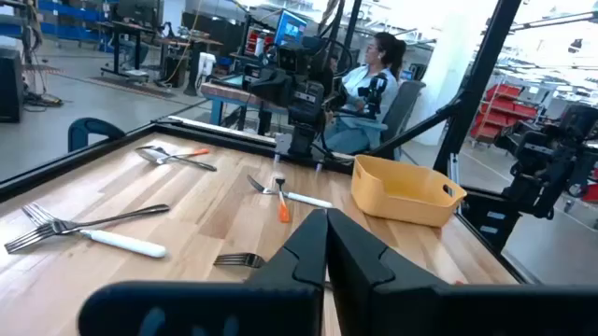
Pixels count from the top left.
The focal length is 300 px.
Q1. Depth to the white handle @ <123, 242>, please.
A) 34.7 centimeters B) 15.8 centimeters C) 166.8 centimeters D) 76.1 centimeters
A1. A) 34.7 centimeters

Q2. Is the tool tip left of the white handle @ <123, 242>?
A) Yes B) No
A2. B) No

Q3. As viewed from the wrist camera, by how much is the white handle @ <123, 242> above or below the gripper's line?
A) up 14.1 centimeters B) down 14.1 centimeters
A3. B) down 14.1 centimeters

